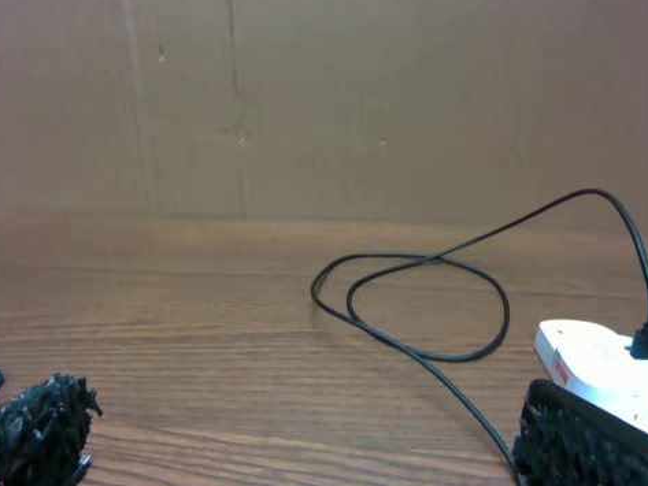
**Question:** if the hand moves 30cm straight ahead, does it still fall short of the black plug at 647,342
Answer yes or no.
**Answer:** no

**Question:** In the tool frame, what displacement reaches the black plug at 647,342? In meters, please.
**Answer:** Move 0.213m to the right, 0.105m down and 0.155m forward.

